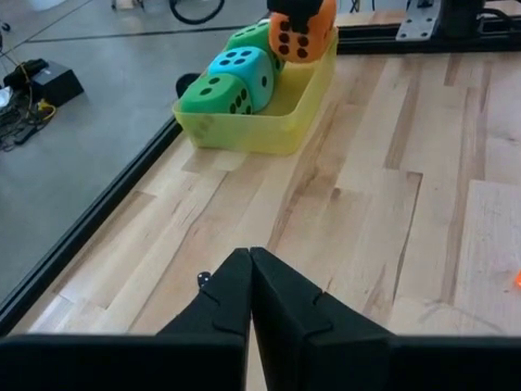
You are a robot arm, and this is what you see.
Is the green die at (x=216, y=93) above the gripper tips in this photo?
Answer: yes
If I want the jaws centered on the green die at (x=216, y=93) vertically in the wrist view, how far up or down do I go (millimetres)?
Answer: up: 26 millimeters
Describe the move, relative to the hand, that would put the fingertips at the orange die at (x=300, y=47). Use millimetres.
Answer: right: 94 millimeters / up: 85 millimeters / forward: 391 millimeters
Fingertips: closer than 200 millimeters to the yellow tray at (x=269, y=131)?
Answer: no
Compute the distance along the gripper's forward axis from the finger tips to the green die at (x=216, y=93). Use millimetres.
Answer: approximately 398 millimeters
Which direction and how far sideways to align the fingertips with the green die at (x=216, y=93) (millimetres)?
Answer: left: 13 millimeters
